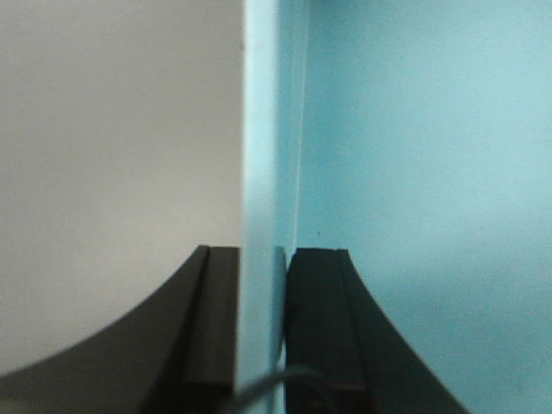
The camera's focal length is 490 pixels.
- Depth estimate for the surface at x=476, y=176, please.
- roughly 7.5 inches
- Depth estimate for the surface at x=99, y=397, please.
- roughly 2.4 inches
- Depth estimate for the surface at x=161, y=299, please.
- roughly 3.5 inches
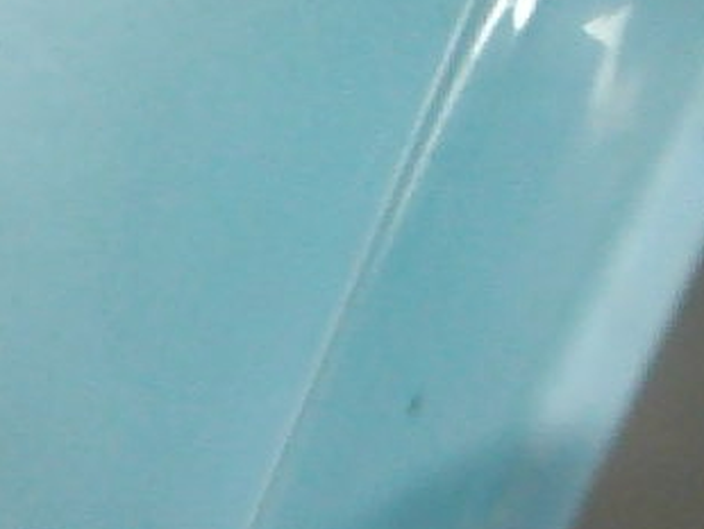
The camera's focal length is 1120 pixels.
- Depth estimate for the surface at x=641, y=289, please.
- roughly 3.6 inches
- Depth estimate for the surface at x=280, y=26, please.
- roughly 5.8 inches
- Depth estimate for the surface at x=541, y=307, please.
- roughly 4.2 inches
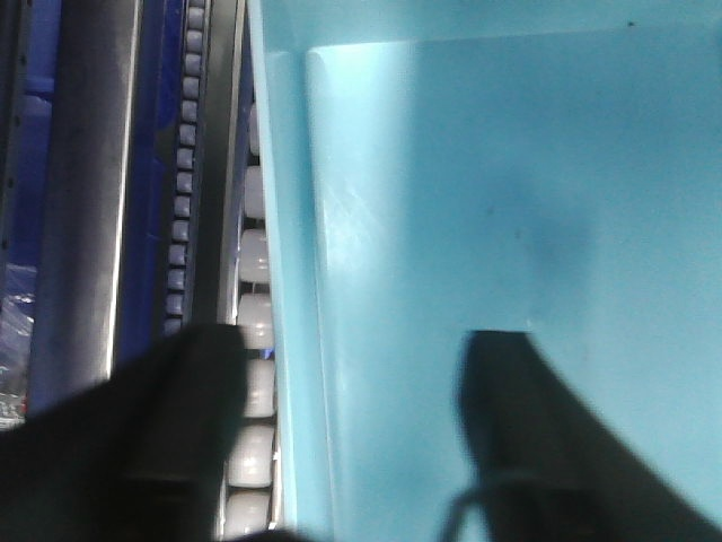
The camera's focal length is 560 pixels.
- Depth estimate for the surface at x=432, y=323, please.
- roughly 9.6 inches
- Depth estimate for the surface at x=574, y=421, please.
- roughly 3.4 inches
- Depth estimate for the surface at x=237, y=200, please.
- roughly 10.8 inches
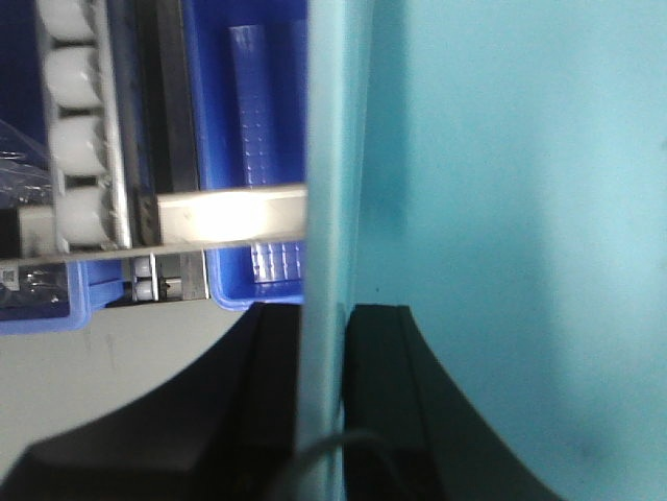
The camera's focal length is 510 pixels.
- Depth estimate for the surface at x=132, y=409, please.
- roughly 2.8 inches
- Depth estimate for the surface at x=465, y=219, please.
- roughly 7.0 inches
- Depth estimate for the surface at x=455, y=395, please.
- roughly 3.3 inches
